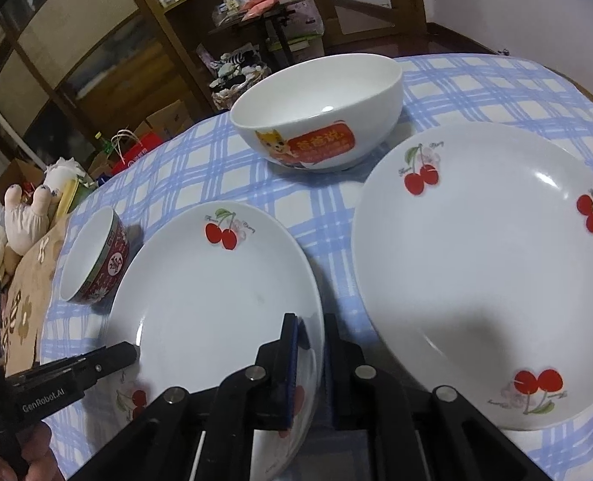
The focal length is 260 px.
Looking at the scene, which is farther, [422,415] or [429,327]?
[429,327]

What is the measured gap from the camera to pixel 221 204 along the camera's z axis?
0.171m

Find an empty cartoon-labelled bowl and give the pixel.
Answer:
[318, 112]

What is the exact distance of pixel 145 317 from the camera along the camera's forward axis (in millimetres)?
179

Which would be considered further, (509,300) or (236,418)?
(509,300)

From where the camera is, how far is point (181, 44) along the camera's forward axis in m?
0.828

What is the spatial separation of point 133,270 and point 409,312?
0.198m

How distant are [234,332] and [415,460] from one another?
0.422 ft

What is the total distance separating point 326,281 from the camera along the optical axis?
14.5 centimetres

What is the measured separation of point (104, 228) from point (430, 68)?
1.349 feet

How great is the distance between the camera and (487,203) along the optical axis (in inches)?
5.28

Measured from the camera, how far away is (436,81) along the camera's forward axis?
0.682 feet

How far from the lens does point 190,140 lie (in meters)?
0.293

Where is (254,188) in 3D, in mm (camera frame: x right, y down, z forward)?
(-34, -43, 209)

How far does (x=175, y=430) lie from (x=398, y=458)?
0.057m

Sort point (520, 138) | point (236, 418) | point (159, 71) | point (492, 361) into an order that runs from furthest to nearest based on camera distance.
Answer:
point (159, 71), point (520, 138), point (492, 361), point (236, 418)

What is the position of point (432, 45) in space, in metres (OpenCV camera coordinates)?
(0.887, -1.341, 1.228)

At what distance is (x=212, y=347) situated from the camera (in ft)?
0.496
